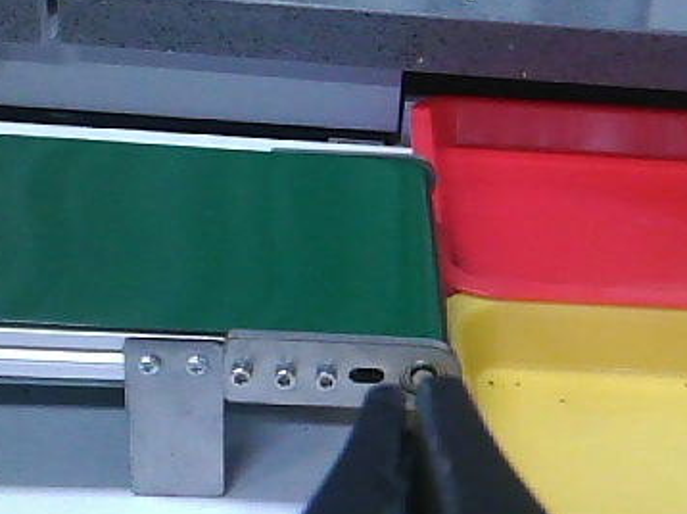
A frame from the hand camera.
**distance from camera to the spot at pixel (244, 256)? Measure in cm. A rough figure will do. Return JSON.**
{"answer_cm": 37}

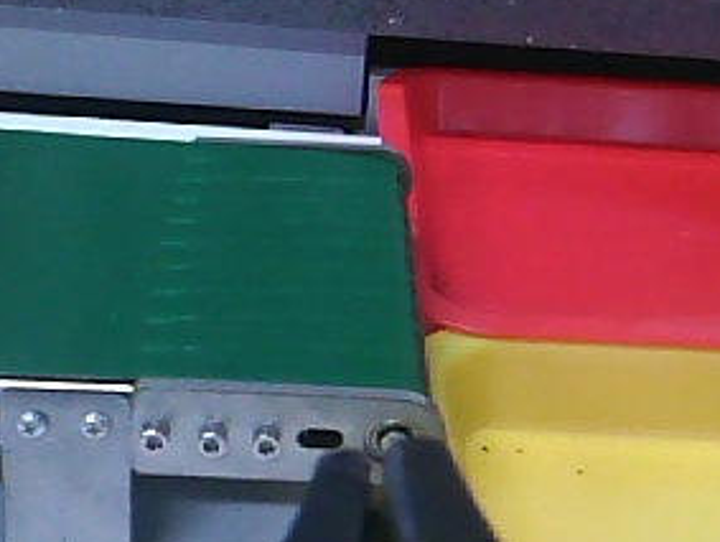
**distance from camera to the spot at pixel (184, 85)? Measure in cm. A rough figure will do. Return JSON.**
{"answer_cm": 64}

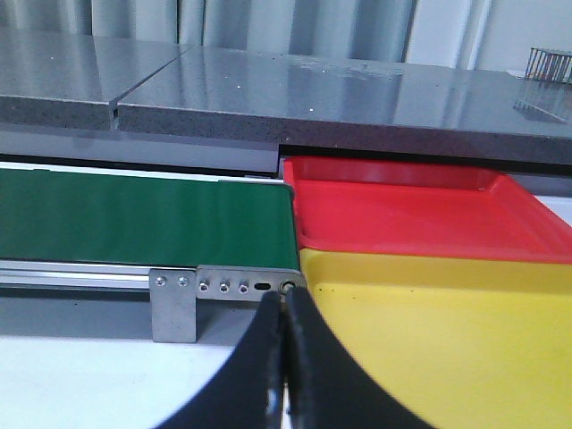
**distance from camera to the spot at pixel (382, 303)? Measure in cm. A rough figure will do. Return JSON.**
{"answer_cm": 40}

